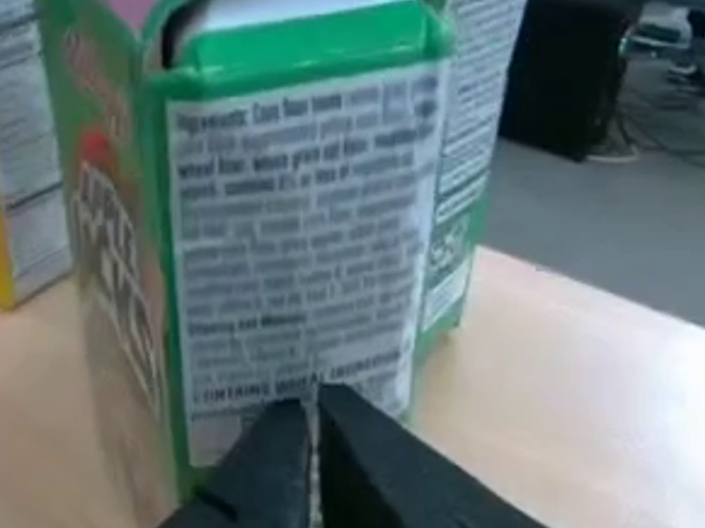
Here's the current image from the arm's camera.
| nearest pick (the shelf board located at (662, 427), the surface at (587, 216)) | shelf board located at (662, 427) |
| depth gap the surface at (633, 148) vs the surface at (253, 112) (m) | 2.70 |
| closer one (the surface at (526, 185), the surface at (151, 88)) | surface at (151, 88) |
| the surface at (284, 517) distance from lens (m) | 0.07 |
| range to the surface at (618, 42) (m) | 2.54 |
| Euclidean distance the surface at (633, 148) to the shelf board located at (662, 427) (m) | 2.74 |
